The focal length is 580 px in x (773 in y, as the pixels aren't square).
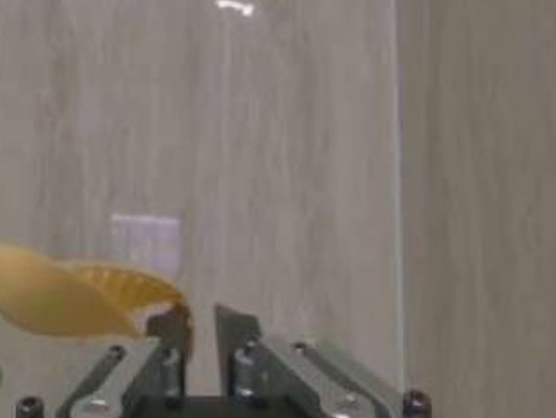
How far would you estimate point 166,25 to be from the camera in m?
0.620

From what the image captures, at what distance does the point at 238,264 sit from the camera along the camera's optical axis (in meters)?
0.613

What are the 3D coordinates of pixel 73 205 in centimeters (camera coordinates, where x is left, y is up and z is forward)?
(20.5, 0.3, 55.8)

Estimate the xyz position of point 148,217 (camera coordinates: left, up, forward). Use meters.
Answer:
(0.135, -0.006, 0.588)

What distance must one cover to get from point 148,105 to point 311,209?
19.7 cm

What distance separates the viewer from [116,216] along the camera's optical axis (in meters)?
0.575

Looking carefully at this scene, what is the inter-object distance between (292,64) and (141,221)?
216 millimetres

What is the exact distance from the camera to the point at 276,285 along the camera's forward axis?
0.633 meters

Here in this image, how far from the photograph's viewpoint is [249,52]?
64.5cm

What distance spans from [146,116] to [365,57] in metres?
0.256

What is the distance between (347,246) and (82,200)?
0.288 metres

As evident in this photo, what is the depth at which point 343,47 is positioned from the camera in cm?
67.7

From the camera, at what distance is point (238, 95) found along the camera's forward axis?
63.7 centimetres

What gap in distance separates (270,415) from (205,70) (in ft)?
1.674

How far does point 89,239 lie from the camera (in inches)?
21.97

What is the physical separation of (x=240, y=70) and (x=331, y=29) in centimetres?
11.5

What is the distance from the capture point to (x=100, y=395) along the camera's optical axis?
139 millimetres

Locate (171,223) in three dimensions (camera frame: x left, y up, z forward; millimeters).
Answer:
(112, -10, 597)
